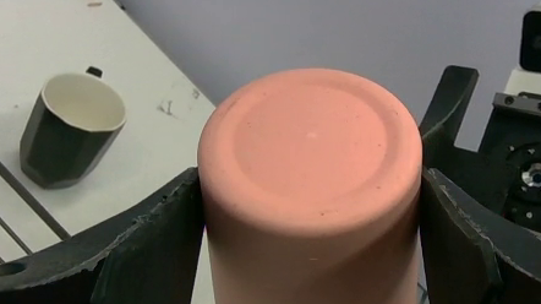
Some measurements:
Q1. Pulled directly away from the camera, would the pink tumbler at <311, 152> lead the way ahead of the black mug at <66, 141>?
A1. No

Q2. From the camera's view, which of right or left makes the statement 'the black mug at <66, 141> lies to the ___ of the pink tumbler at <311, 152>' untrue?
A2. Right

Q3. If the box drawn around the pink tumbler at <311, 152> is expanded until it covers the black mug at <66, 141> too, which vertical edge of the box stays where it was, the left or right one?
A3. Right

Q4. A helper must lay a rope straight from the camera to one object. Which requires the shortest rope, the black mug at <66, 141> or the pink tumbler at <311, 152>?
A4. The pink tumbler

